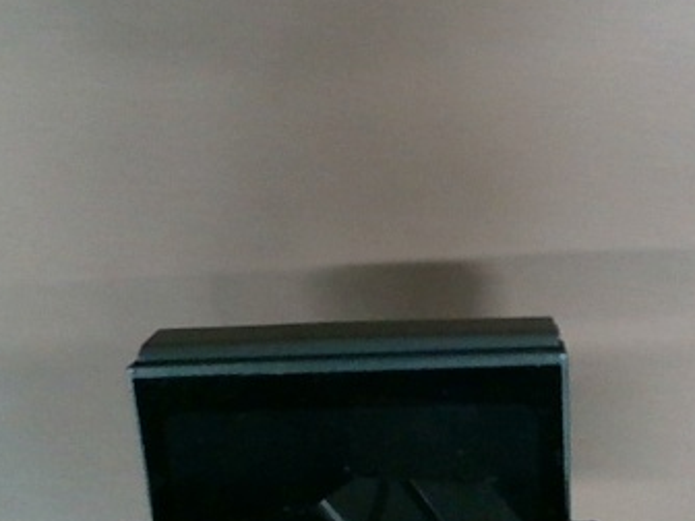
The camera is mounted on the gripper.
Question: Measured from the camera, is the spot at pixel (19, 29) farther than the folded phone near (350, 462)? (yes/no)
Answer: Yes.

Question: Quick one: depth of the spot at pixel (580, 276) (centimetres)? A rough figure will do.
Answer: 17 centimetres.

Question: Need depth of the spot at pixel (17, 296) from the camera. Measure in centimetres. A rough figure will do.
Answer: 19 centimetres.

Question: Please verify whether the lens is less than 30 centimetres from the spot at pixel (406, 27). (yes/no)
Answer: Yes.

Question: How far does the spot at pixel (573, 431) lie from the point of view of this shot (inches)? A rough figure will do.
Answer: 7 inches.

